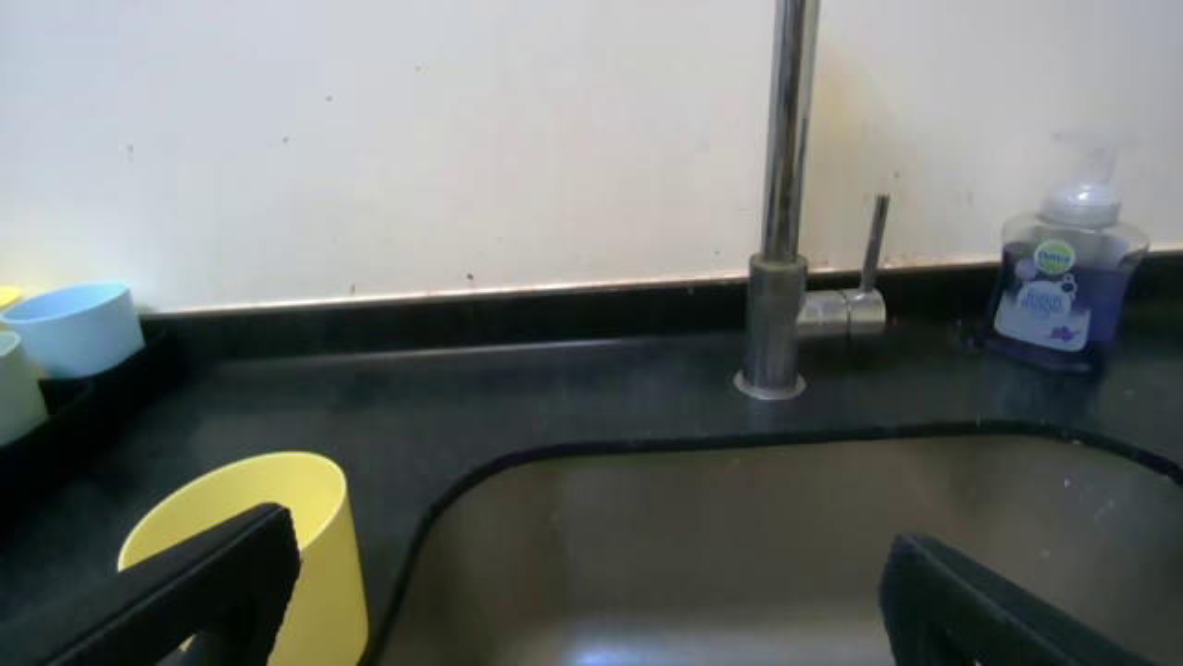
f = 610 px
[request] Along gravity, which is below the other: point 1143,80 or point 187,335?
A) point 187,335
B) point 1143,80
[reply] A
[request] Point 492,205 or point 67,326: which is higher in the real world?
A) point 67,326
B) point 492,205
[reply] B
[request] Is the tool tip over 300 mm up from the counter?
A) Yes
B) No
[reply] B
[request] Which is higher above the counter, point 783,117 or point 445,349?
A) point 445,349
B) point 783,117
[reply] B
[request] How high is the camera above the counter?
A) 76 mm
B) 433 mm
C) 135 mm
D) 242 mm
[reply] D
